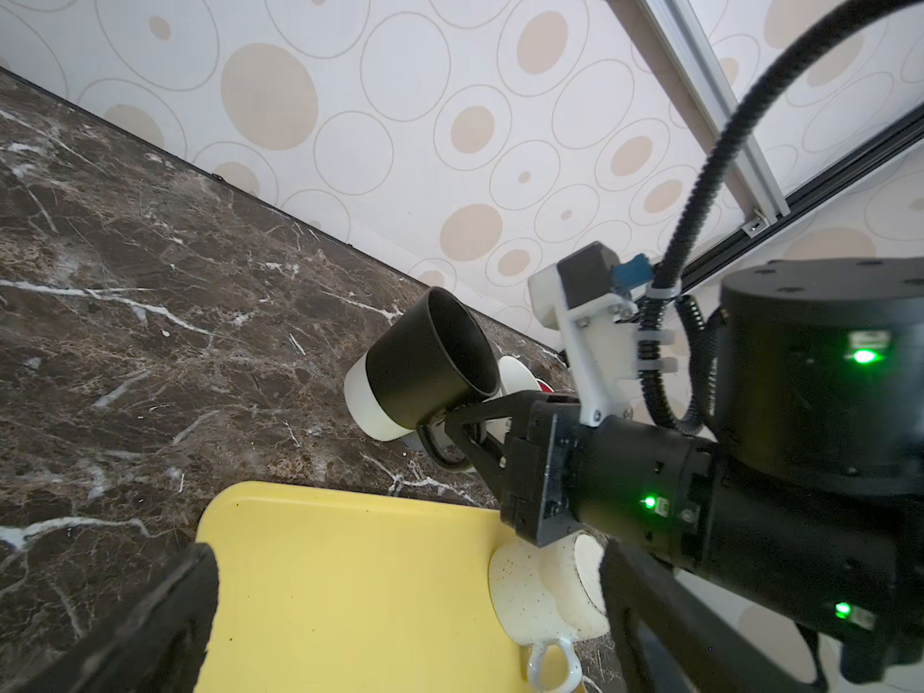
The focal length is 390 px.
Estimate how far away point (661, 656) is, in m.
0.077
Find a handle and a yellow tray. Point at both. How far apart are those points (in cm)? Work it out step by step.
Handle: at (562, 643), depth ≈ 34.5 cm
Yellow tray: at (354, 602), depth ≈ 30.1 cm
Offset across the image ≈ 18.9 cm
Depth offset = 34.5 − 30.1 = 4.4 cm
Straight-line distance = √(offset across the image² + depth offset²) = √(18.9² + 4.4²) = 19.4 cm
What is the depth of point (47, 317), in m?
0.275
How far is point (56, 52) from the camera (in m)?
0.381
